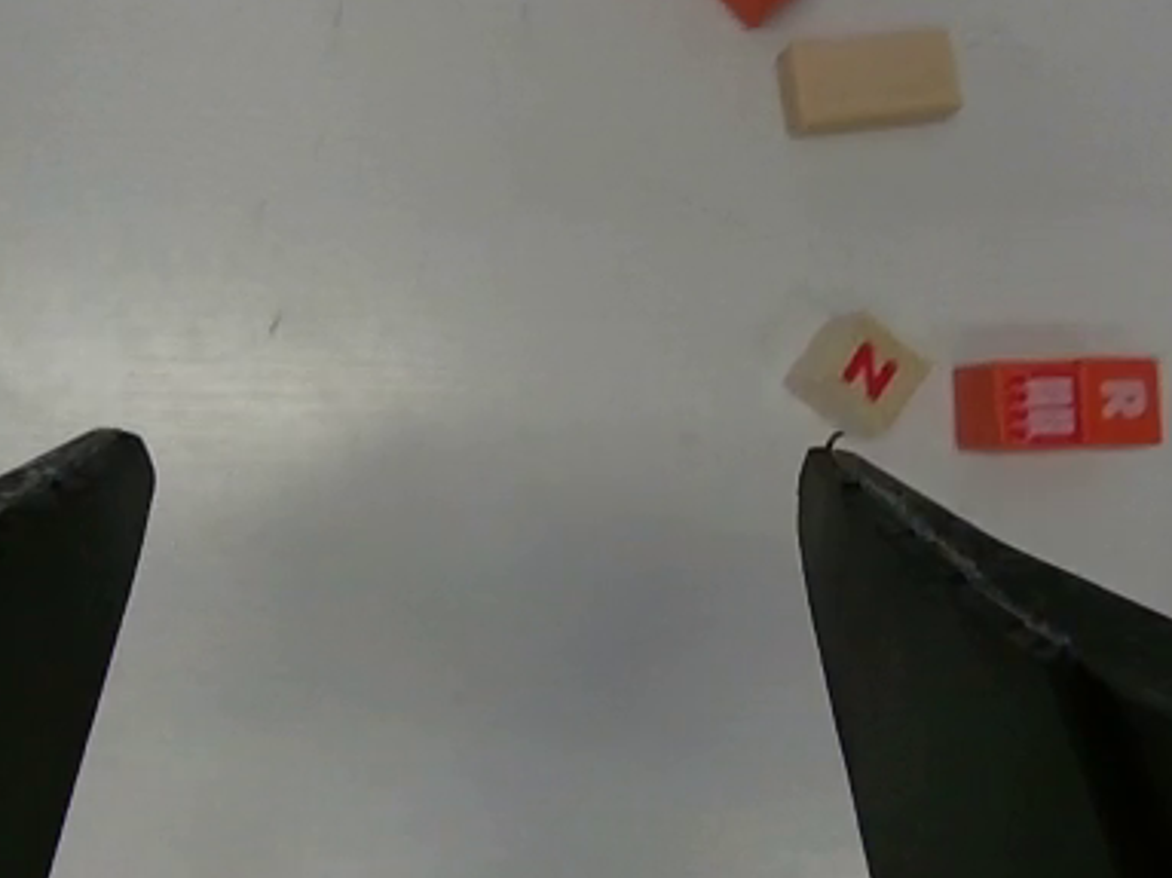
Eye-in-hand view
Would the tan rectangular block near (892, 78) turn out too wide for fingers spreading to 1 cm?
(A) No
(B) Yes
B
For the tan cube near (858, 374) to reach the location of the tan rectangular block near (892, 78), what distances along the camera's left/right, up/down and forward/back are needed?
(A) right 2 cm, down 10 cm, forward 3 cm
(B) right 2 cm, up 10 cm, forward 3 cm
B
